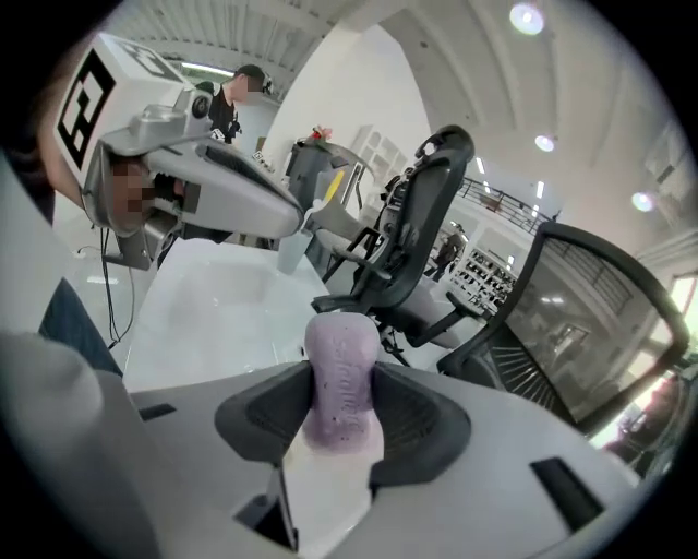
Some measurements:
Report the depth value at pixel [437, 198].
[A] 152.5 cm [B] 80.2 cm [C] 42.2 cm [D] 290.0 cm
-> C
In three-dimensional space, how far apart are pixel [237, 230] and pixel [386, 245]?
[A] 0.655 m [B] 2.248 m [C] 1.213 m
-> A
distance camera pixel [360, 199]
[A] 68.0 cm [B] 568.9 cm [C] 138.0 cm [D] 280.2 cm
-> C
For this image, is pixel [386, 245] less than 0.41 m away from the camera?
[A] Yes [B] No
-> B
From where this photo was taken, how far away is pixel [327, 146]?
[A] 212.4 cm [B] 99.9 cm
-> B
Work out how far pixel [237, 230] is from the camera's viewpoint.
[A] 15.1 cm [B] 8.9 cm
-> B
